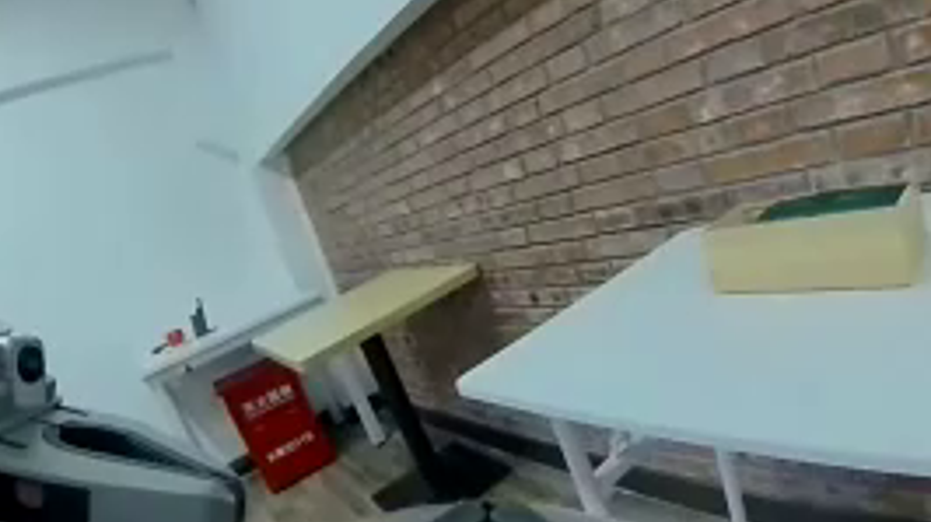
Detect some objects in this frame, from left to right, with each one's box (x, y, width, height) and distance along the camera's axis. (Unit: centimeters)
1. red box: [217, 361, 119, 133], 216.9 cm
2. small wooden table: [256, 263, 252, 248], 154.1 cm

